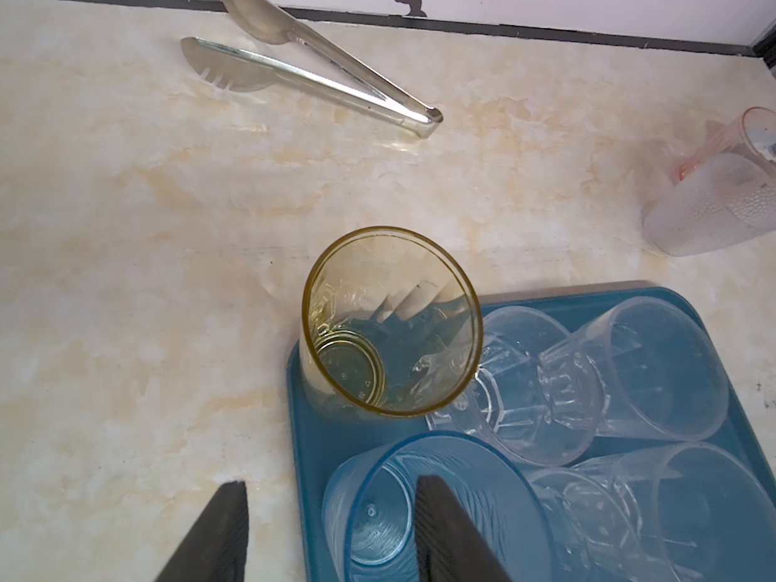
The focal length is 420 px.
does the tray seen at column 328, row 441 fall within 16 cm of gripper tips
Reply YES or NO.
NO
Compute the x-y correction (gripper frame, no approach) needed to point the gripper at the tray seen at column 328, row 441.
0.1 cm to the right, 14.5 cm down
